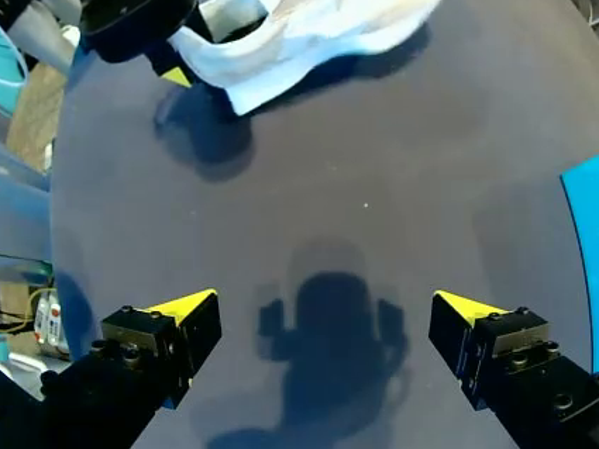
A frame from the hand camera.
Input: I need the actual distance from the surface at [116, 238] to the surface at [522, 189], not the on-screen one. (in centimetres) Just the number.
Output: 44.6
Input: How far away does the surface at [195, 266] sit from the point where this was shot, in centimetres? Just the number.
Output: 27.4
Input: Depth of the surface at [389, 156] from the viewer, in centimetres? Just the number.
Output: 27.0
